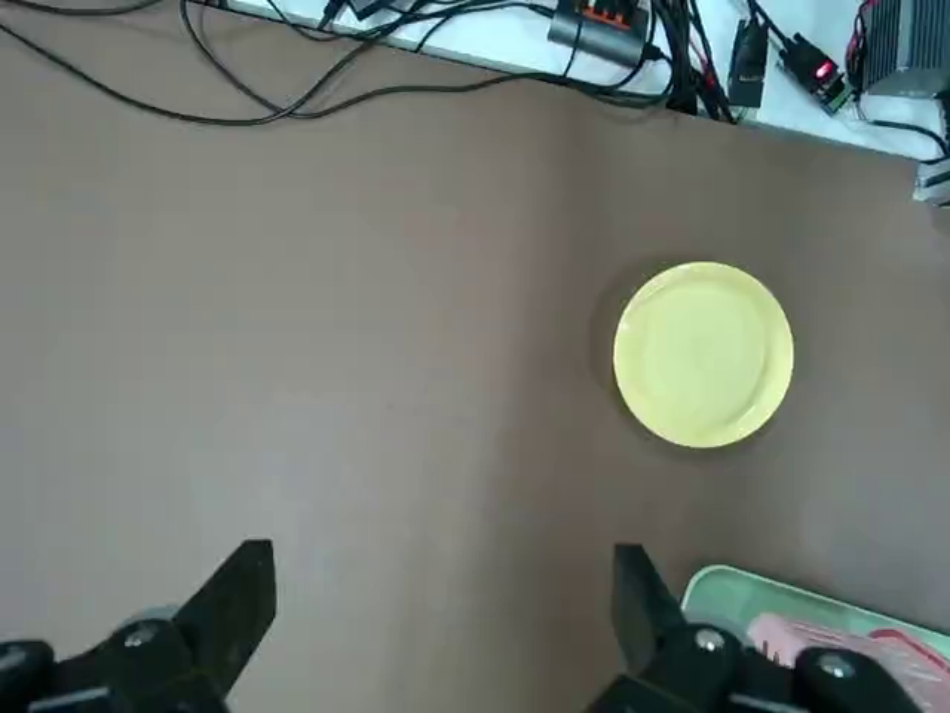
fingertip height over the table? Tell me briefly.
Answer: The tips are 423 millimeters up.
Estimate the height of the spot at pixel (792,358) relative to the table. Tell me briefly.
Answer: It's 17 millimeters up.
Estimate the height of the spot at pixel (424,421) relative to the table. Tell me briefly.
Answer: Its height is 0 millimeters.
